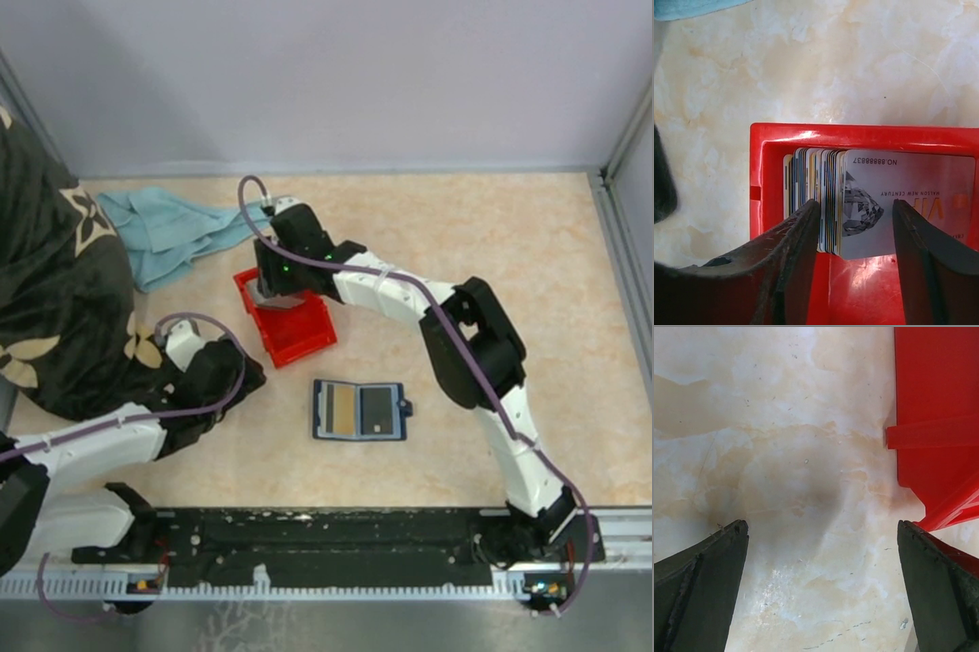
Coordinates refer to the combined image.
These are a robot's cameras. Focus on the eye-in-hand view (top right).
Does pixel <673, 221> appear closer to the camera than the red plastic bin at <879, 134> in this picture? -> No.
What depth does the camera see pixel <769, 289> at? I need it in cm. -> About 7.1 cm.
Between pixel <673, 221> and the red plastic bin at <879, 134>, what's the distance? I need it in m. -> About 0.245 m.
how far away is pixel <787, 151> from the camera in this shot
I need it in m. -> About 0.151 m.
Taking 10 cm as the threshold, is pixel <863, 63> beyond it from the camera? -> Yes.
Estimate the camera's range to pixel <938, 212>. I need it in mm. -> About 135 mm.
